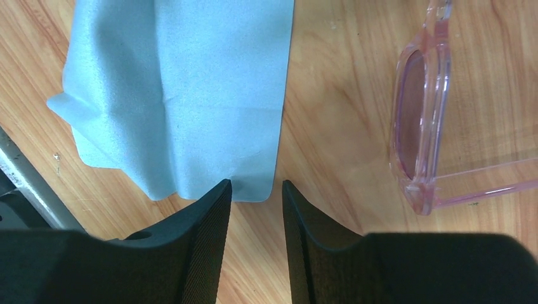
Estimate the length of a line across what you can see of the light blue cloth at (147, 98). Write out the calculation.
Real span ≈ 11.5 cm
Opposite edges: (51, 97), (283, 100)
Span in pixels = √((283 - 51)² + (100 - 97)²) = 232 px
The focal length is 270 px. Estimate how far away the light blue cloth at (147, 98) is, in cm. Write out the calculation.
Depth = focal length × real span / span in pixels = 270 × 11.5 / 232 = 13.4 cm
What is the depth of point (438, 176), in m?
0.136
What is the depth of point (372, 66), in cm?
12.3
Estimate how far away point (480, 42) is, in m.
0.115
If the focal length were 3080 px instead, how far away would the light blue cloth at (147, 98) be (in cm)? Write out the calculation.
Depth = focal length × real span / span in pixels = 3080 × 11.5 / 232 = 152.7 cm
